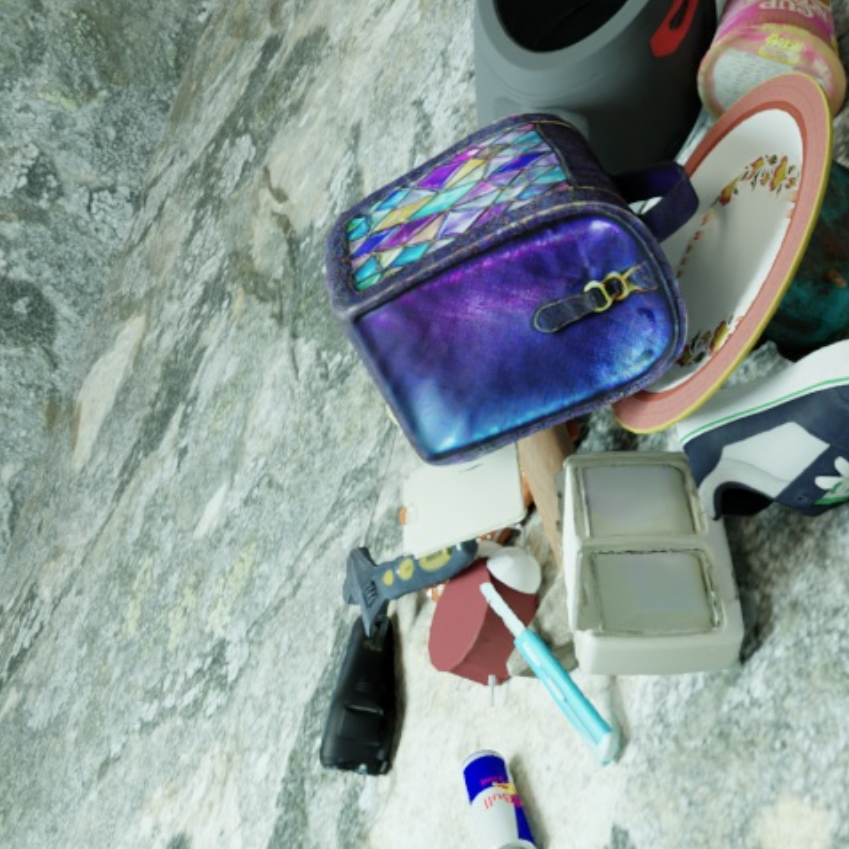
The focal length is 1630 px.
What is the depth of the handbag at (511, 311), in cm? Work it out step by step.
Opposite edges: (365, 366), (692, 187)
Actual size across the line of sight ≈ 22.6 cm
Size in pixels = √((692 − 365)² + (366 − 187)²) = 373 px
Depth = focal length × actual size / size in pixels = 1630 × 22.6 / 373 = 98.8 cm
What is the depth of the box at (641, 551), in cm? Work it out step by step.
Opposite edges: (651, 450), (651, 675)
Actual size across the line of sight ≈ 12.8 cm
Size in pixels = 675 − 450 = 225 px
Depth = focal length × actual size / size in pixels = 1630 × 12.8 / 225 = 92.7 cm
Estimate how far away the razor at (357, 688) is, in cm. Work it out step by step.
Opposite edges: (383, 617), (353, 771)
Actual size across the line of sight ≈ 12.5 cm
Size in pixels = √((383 − 353)² + (771 − 617)²) = 157 px
Depth = focal length × actual size / size in pixels = 1630 × 12.5 / 157 = 129.8 cm
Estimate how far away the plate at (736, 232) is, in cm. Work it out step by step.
Opposite edges: (784, 75), (684, 419)
Actual size across the line of sight ≈ 20.9 cm
Size in pixels = √((784 − 684)² + (419 − 75)²) = 358 px
Depth = focal length × actual size / size in pixels = 1630 × 20.9 / 358 = 95.2 cm
